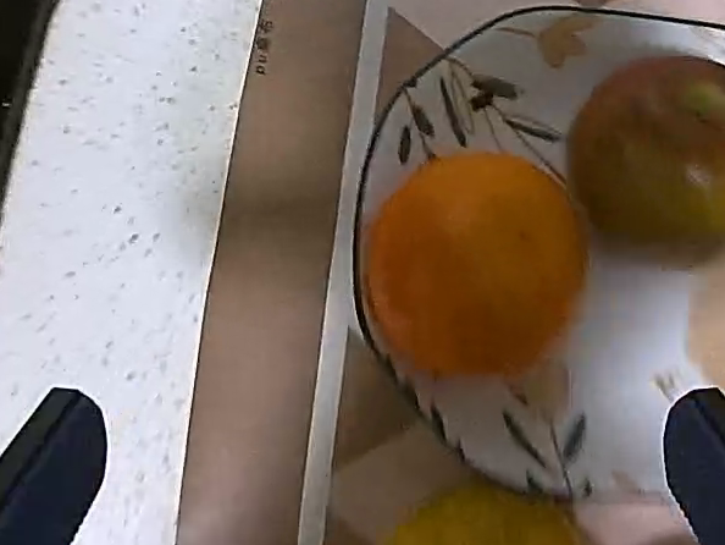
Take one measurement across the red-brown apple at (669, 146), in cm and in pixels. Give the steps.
Physical size ≈ 5.7 cm
Opposite edges: (669, 55), (669, 256)
Size in the image = 256 - 55 = 201 px
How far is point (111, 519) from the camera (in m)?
0.23
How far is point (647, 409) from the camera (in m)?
0.22
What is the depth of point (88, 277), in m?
0.25
